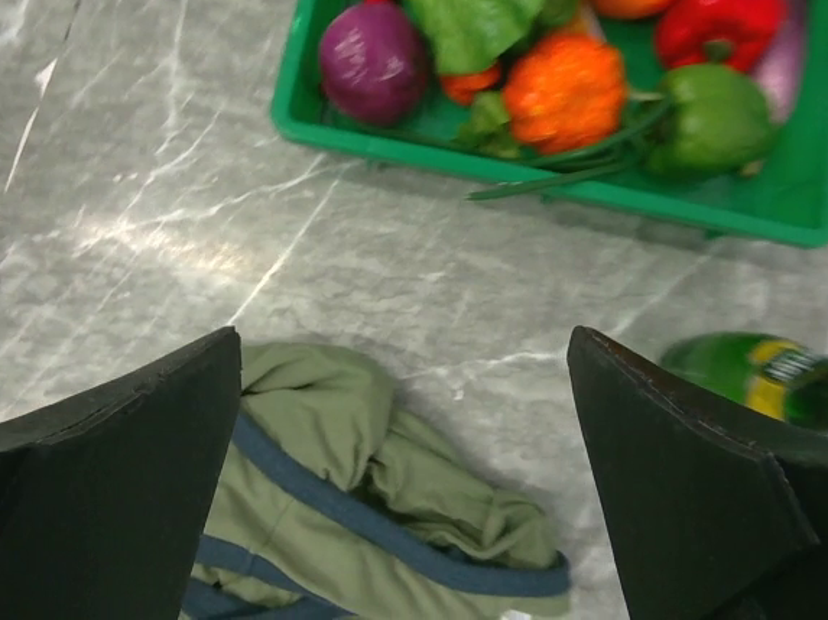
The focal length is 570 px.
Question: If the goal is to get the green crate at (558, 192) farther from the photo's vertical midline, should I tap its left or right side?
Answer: left

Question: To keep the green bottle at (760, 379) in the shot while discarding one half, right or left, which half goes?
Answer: left

